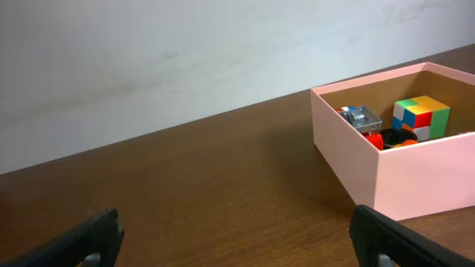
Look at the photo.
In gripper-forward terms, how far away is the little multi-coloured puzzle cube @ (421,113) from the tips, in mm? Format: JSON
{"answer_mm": 255}
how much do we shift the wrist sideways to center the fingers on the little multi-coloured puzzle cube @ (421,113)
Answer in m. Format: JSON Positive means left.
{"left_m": -0.266}
